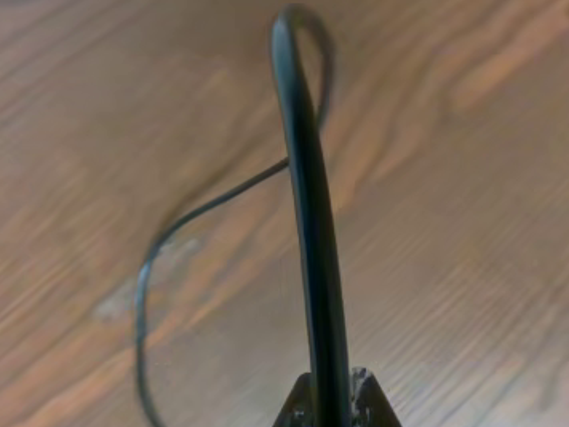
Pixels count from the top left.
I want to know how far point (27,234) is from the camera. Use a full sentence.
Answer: The camera sees point (27,234) at a depth of 36.3 cm.
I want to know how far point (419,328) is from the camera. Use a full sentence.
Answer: The camera sees point (419,328) at a depth of 32.1 cm.
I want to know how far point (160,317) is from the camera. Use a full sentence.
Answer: The camera sees point (160,317) at a depth of 34.4 cm.
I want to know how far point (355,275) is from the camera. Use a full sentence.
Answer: The camera sees point (355,275) at a depth of 33.0 cm.
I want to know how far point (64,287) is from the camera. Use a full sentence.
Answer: The camera sees point (64,287) at a depth of 35.6 cm.
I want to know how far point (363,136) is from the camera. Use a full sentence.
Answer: The camera sees point (363,136) at a depth of 34.0 cm.
